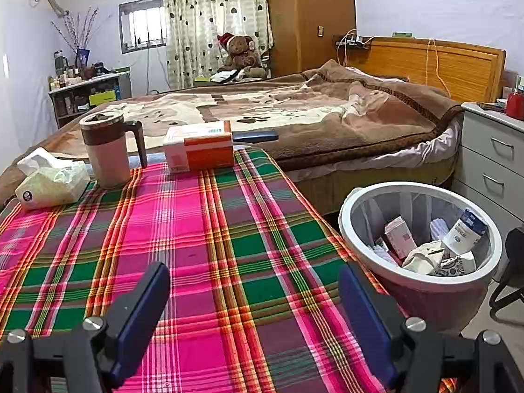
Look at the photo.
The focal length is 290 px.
Is the white bin or the orange-white box the nearer one? -> white bin
